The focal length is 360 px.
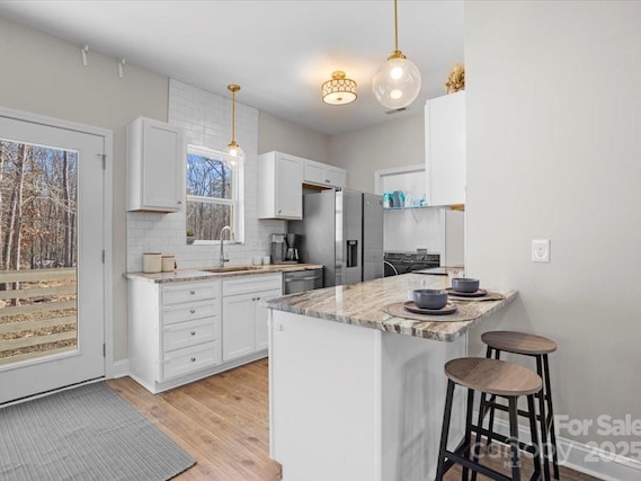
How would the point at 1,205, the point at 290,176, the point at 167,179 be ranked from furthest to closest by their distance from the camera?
1. the point at 290,176
2. the point at 167,179
3. the point at 1,205

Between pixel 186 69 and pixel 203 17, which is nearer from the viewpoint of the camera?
pixel 203 17

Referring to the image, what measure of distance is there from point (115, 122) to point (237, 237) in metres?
1.68

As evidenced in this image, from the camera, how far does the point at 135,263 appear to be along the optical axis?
3234mm

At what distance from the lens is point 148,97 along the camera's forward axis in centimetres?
333

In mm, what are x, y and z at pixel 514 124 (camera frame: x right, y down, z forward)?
(1084, -651, 2048)

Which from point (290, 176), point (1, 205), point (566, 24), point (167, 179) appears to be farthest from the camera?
point (290, 176)

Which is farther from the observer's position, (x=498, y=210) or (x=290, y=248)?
(x=290, y=248)

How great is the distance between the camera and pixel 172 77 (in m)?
3.48

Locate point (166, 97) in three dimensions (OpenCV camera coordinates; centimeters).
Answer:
(-151, -140, 346)

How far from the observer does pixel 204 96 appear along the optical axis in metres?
3.77

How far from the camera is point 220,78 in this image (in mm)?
3506

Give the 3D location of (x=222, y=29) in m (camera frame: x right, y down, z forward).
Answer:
(-0.75, -1.60, 2.71)

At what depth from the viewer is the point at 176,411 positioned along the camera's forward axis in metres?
2.49

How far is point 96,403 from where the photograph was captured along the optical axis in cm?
258

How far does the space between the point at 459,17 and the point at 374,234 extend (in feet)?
8.37

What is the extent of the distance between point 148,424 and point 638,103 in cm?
325

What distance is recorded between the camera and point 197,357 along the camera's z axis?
9.88 feet

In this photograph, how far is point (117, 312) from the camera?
3118mm

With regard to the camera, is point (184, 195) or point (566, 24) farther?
point (184, 195)

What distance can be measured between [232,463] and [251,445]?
180 millimetres

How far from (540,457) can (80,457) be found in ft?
7.39

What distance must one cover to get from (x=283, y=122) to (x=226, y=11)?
2229mm
